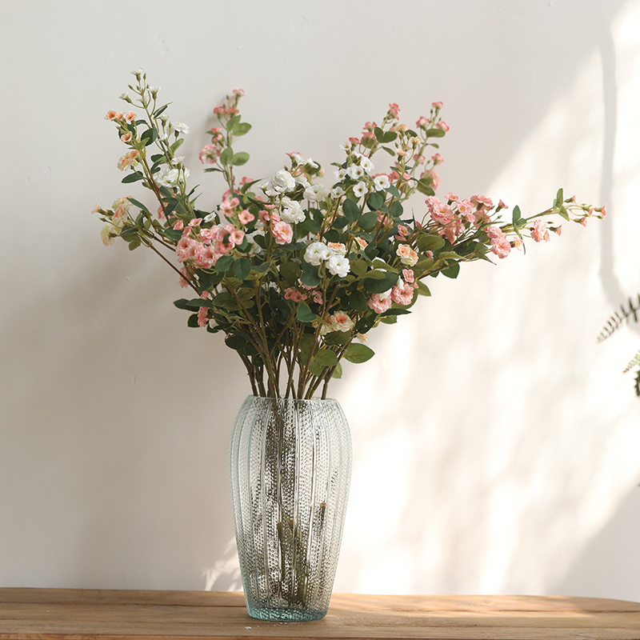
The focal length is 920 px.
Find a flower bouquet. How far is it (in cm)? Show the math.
Location: (302, 302)
Opposite edges: (282, 618), (310, 158)
Size in pixels = √((310 − 282)² + (618 − 158)²) = 461 px
True size ≈ 52.9 cm
Depth = focal length × true size ÷ size in pixels = 920 × 52.9 ÷ 461 = 105.6 cm
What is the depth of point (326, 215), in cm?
103.4
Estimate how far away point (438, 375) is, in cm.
125.7
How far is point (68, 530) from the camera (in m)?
1.20
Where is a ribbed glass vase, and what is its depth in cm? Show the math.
Location: (289, 503)
Opposite edges: (287, 618), (290, 401)
Size in pixels = √((290 − 287)² + (618 − 401)²) = 217 px
True size ≈ 25.0 cm
Depth = focal length × true size ÷ size in pixels = 920 × 25.0 ÷ 217 = 106.0 cm
